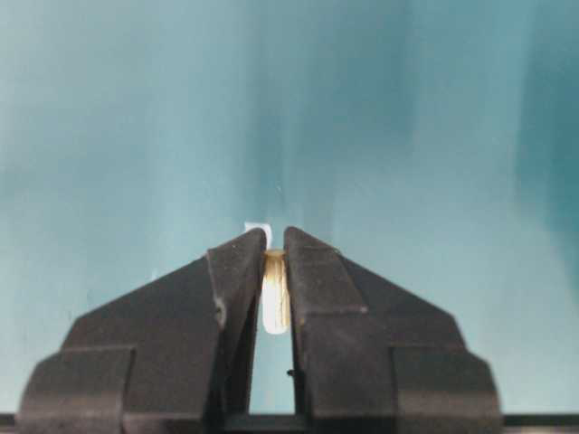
Prompt: What's the depth to the spot at pixel (92, 379)? Answer in a sentence.
Response: From where the picture was taken, the spot at pixel (92, 379) is about 70 mm away.

Prompt: Check whether the distance from the camera to the spot at pixel (199, 212) exceeds 500 mm. Yes or no?
Response: No.

Prompt: Which is nearer in depth, the spot at pixel (535, 80) or the spot at pixel (174, 330)? Answer in a sentence.
Response: Checking the spot at pixel (535, 80) against the spot at pixel (174, 330), the one with less depth is the spot at pixel (174, 330).

Prompt: Estimate how far from the lens the spot at pixel (416, 290) is. Answer in a sentence.
Response: The spot at pixel (416, 290) lies at roughly 200 mm from the camera.

Prompt: Can you tell if the spot at pixel (142, 70) is more than 100 mm away from the camera? Yes or no?
Response: Yes.

Prompt: Range to the spot at pixel (547, 273)? Answer in a sentence.
Response: As far as I can tell, the spot at pixel (547, 273) is 200 mm from the camera.

Prompt: Length of the straight line joining the spot at pixel (199, 212) and the spot at pixel (416, 290)? Answer in a sentence.
Response: Taking depth into account, the spot at pixel (199, 212) and the spot at pixel (416, 290) are 78 mm apart.

Prompt: Now find how far the spot at pixel (174, 330) is from the spot at pixel (142, 70). Answer in a sentence.
Response: The spot at pixel (174, 330) lies at a distance from the spot at pixel (142, 70) of about 117 mm.

